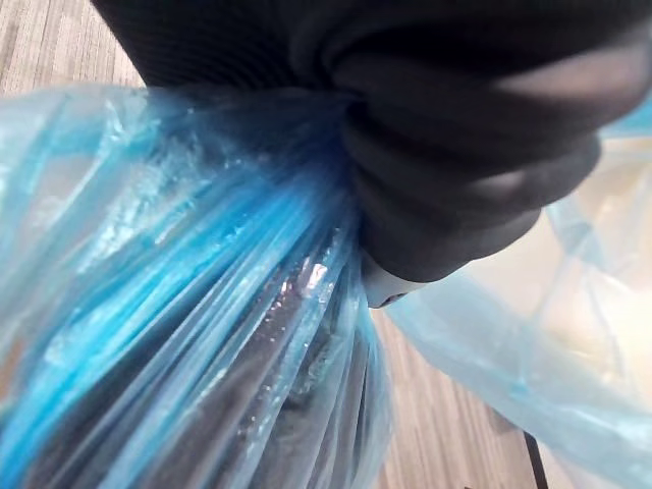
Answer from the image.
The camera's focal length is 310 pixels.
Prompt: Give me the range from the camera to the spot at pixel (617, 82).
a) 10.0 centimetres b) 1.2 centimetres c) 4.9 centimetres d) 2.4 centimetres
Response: c

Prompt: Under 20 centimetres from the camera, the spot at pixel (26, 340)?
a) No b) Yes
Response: b

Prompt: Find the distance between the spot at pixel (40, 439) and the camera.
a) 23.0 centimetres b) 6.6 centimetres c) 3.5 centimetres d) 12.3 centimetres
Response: b

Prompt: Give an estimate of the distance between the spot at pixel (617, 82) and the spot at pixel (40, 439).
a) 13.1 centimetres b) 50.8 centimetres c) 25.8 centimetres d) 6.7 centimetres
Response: a

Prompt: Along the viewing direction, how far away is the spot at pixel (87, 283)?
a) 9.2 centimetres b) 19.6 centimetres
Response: a

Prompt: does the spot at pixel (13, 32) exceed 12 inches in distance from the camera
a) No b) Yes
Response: b

